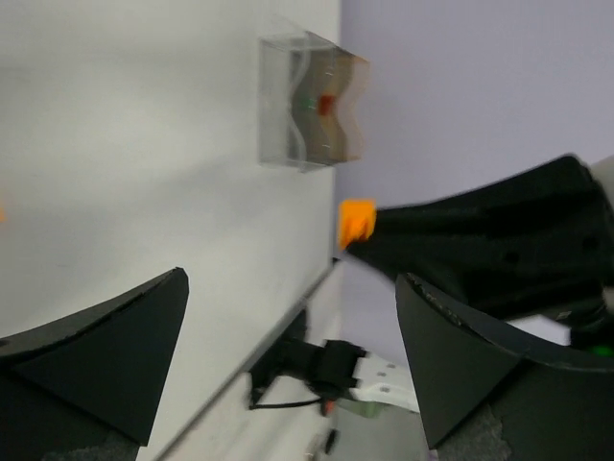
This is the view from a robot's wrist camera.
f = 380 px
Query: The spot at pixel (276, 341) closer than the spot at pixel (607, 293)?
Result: no
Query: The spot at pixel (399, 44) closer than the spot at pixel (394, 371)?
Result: no
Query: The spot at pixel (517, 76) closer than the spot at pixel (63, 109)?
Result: no
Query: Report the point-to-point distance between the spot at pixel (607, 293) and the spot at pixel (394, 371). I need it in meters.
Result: ~0.412 metres
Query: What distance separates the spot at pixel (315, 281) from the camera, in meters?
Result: ~0.753 metres
